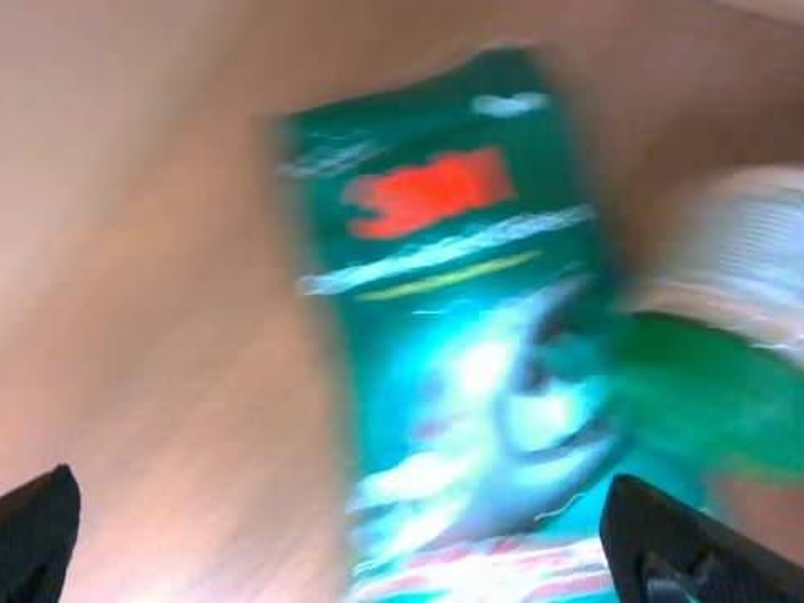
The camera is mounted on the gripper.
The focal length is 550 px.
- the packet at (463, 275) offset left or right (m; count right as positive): 0.05
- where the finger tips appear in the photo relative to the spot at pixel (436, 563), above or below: above
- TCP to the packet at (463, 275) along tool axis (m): 0.15
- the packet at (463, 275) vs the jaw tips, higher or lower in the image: higher
